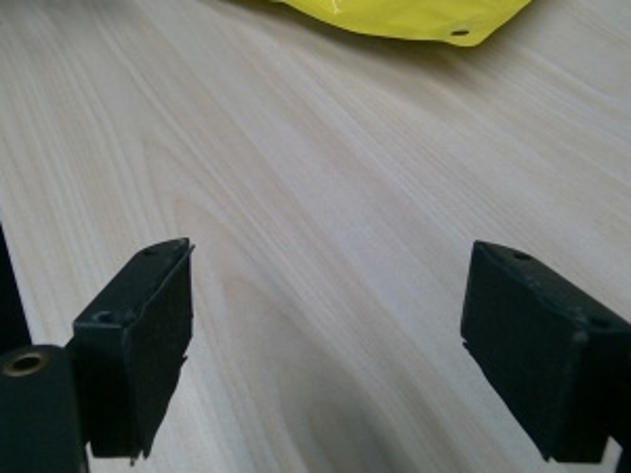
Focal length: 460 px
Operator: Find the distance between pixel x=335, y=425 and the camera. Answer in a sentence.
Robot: From where the picture was taken, pixel x=335, y=425 is about 12.9 cm away.
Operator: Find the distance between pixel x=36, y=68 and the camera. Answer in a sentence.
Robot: From where the picture was taken, pixel x=36, y=68 is about 23.8 cm away.
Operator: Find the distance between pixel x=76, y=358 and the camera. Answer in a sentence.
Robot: From where the picture was taken, pixel x=76, y=358 is about 6.5 cm away.
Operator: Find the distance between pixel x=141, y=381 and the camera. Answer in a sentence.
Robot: From where the picture was taken, pixel x=141, y=381 is about 6.9 cm away.
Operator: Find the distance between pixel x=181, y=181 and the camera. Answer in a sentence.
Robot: From where the picture was taken, pixel x=181, y=181 is about 18.4 cm away.
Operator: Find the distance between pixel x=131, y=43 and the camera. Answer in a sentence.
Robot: From where the picture was taken, pixel x=131, y=43 is about 24.0 cm away.
